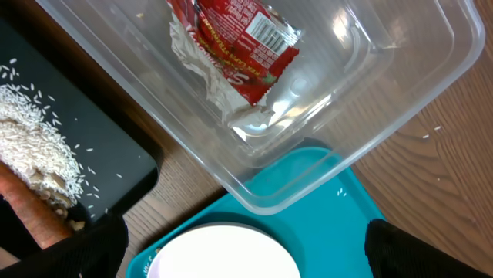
The forward distance from the fingertips along the gripper's axis to the red sauce packet is 13 centimeters.
